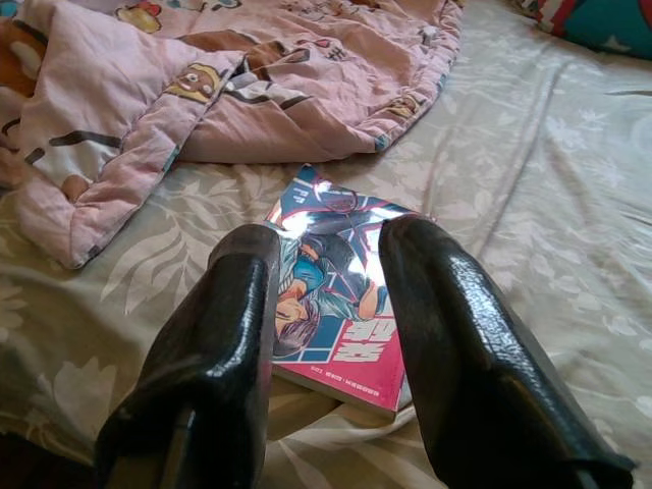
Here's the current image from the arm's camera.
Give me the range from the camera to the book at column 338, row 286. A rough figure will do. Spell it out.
three hundred twenty-two millimetres
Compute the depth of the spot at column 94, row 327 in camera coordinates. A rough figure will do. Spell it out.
two hundred ninety-eight millimetres
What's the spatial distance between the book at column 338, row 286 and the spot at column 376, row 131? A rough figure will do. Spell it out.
two hundred twenty-seven millimetres
